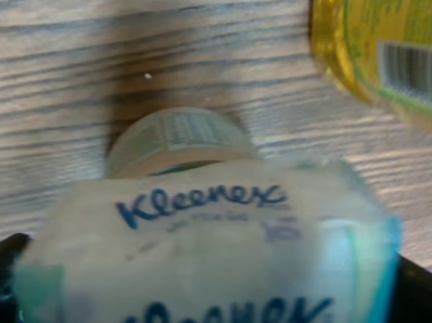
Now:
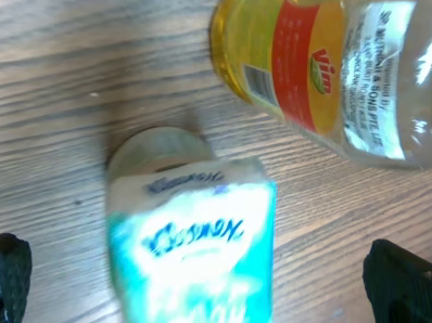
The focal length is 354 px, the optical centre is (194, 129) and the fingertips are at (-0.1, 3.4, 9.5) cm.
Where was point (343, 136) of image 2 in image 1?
out of view
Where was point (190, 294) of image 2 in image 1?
out of view
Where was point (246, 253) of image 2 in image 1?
out of view
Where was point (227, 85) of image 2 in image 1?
[331, 74]
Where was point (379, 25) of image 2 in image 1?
out of view
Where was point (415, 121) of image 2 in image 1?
out of view
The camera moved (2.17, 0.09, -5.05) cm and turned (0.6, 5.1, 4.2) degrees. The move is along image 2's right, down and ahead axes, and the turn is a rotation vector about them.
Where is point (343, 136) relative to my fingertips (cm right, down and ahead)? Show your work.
Same point in image 1: out of view, so can't triangulate
Estimated depth ≈ 9.6 cm
Right of the camera = (x - centre x) · depth / focal length = (343 - 194) · 9.6 / 354 = 4.0 cm
Down from the camera = (y - centre y) · depth / focal length = (136 - 129) · 9.6 / 354 = 0.2 cm
From the fingertips = (right, down, depth) - fingertips = (4.0, 0.2, 9.6) - (-0.1, 3.4, 9.5) = (4.1, -3.2, 0.1) cm
Between the fingers? no
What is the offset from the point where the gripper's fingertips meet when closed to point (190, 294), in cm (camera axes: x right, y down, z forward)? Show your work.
Same point in image 1: out of view, so can't triangulate
Estimated depth ≈ 10.3 cm
Right of the camera = (x - centre x) · depth / focal length = (190 - 194) · 10.3 / 354 = -0.1 cm
Down from the camera = (y - centre y) · depth / focal length = (294 - 129) · 10.3 / 354 = 4.8 cm
From the fingertips = (right, down, depth) - fingertips = (-0.1, 4.8, 10.3) - (-0.1, 3.4, 9.5) = (0.0, 1.4, 0.8) cm
Between the fingers? maybe
